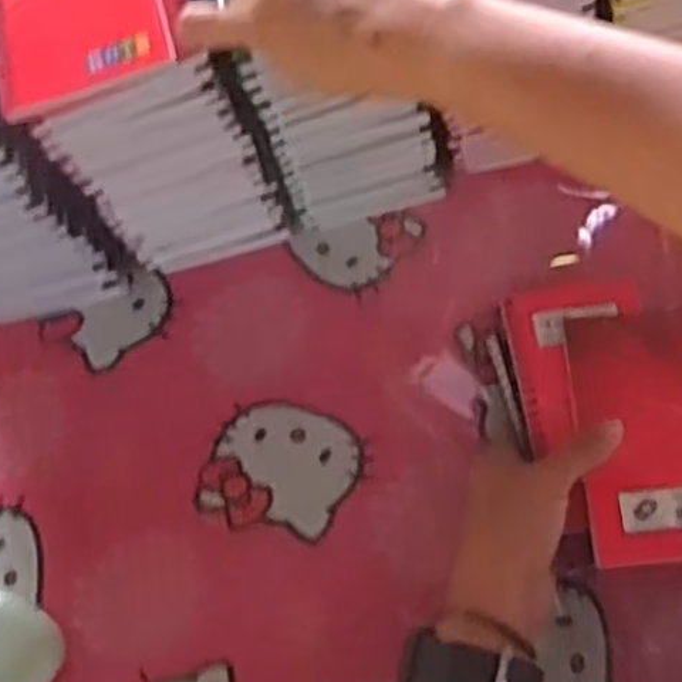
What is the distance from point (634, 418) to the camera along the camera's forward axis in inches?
20.20

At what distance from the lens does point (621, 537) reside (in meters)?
0.499

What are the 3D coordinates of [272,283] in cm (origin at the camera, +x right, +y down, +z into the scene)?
(-4.0, -3.7, 62.8)

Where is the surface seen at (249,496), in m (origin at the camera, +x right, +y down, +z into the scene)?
(-0.047, 0.082, 0.588)

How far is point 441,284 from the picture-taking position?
597mm

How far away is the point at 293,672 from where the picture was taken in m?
0.557

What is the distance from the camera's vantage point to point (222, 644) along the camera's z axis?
0.570 meters

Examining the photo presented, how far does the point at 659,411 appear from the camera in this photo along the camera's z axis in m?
0.514

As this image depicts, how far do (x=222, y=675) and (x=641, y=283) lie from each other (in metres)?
0.304

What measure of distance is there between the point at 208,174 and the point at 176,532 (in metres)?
0.197

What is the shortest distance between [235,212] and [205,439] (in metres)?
0.132

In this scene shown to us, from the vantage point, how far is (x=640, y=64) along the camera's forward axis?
331 millimetres

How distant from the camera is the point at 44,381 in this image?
64.0 centimetres

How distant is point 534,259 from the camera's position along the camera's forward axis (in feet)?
1.906

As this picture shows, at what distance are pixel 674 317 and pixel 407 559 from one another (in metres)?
0.195

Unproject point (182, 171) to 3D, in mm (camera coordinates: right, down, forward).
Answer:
(-85, -94, 557)

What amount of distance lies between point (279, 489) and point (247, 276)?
5.22 inches

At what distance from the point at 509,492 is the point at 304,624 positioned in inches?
5.51
